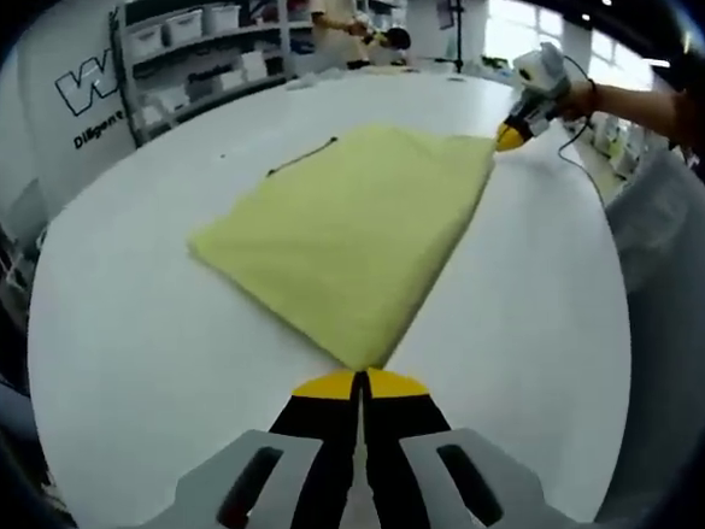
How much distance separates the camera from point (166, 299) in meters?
0.176

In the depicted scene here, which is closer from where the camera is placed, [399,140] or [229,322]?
[229,322]

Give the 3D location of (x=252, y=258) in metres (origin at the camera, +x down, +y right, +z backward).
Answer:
(-0.004, -0.080, -0.195)

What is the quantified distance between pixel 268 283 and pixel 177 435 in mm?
129

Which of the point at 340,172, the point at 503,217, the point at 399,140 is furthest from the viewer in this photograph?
the point at 399,140

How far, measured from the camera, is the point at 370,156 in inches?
12.05

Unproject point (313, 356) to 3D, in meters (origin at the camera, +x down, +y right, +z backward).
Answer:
(0.055, -0.023, -0.147)

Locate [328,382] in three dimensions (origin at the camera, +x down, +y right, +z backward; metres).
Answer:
(0.048, -0.010, -0.096)

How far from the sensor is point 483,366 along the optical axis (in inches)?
5.26

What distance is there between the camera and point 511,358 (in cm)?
13.4

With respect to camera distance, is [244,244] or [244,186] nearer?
[244,244]

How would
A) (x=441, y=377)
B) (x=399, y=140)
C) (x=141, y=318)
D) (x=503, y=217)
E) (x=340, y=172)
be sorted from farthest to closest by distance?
(x=399, y=140) → (x=340, y=172) → (x=503, y=217) → (x=141, y=318) → (x=441, y=377)

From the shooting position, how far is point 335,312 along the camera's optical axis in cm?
16.1

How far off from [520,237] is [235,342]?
25.4 cm

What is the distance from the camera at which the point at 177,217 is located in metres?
0.255

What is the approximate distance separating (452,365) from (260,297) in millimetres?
135

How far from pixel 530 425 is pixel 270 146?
1.517 ft

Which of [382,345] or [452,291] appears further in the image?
[452,291]

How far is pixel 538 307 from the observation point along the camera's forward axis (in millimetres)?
155

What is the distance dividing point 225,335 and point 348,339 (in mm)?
85

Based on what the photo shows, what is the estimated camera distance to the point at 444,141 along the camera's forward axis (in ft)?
1.111

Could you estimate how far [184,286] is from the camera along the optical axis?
185 mm

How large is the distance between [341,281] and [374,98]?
0.627m
